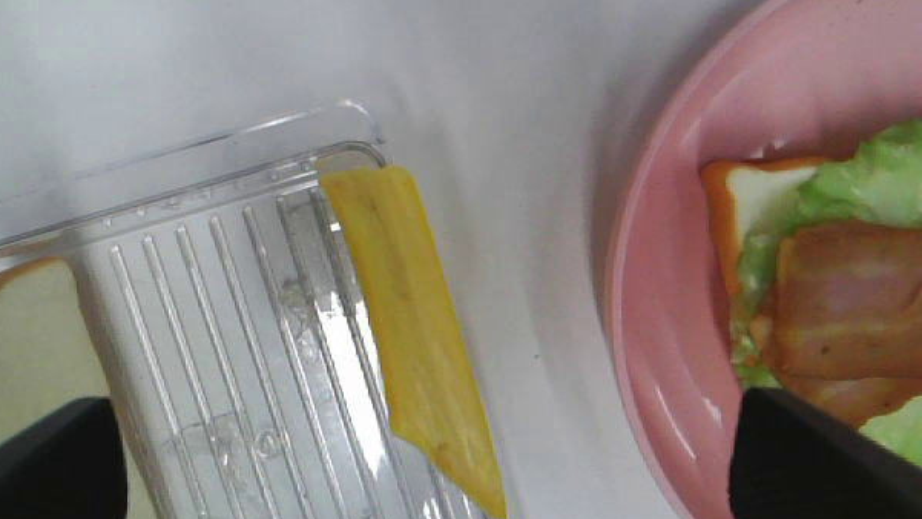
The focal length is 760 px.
For the next grasp on the plate @ 818,69, shift left or shift right? Tell me briefly. Answer: Confirmed: right.
Determine the axial distance between the fingertips and the plate @ 818,69. Tell me briefly. Answer: Something like 13.7 centimeters.
In the gripper's frame, where vertically is the plate @ 818,69 compared with the gripper's line of pointing? Tell me briefly. Answer: Approximately 4.0 centimeters up.
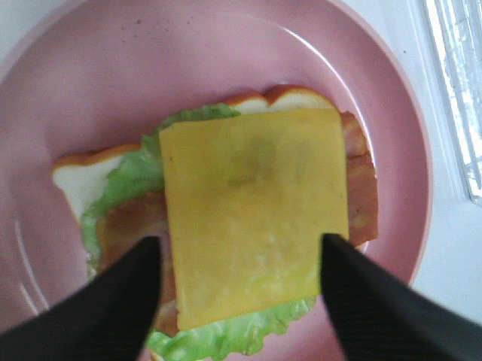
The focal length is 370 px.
For the next grasp on the plate @ 113,65, shift left or shift right? Tell me briefly. Answer: Confirmed: left.
Determine the axial distance between the fingertips and the plate @ 113,65. Tell me briefly. Answer: Something like 5.8 centimeters.
In the gripper's frame, where vertically is the cheese @ 257,180 compared with the gripper's line of pointing? Tell me briefly. Answer: Approximately 1.1 centimeters up.
